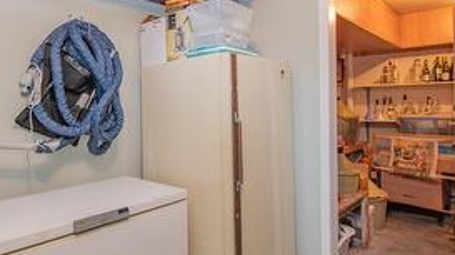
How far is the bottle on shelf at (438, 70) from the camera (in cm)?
385.7
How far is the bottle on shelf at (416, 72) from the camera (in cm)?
402.0
